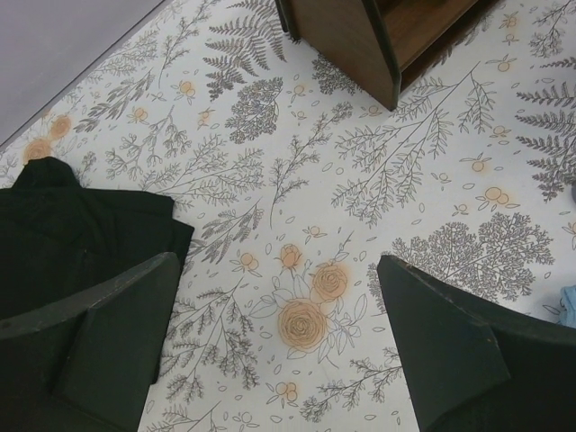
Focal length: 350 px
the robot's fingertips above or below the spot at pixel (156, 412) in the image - above
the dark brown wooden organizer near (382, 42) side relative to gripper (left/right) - right
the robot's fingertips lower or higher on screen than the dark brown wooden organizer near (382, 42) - lower
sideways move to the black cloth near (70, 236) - left: 20.1 centimetres
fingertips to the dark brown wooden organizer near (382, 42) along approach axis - 16.1 centimetres
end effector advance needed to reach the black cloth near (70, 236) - 11.9 centimetres
